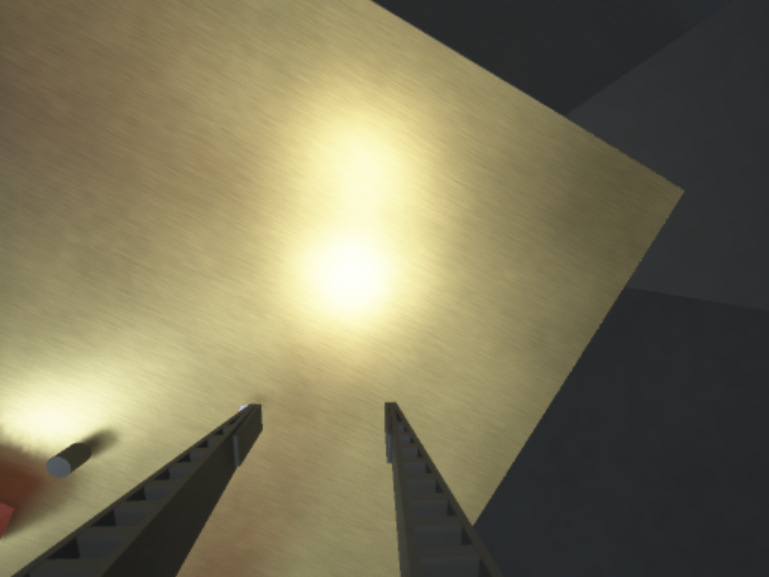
please estimate depth for the cap
(Unit: centimetres) No need to be exact.
About 20 cm
In which direction and by how much should the end effector translate sideways to align with the cap, in centimetres? No need to be exact.
20 cm to the left
Determine which is closer to the fingertips between point (47,241) and point (140,433).
Point (140,433)
Sideways and up-down adjustment to point the claw at point (90,80), in centimetres? No need to be exact.
16 cm to the left and 19 cm up
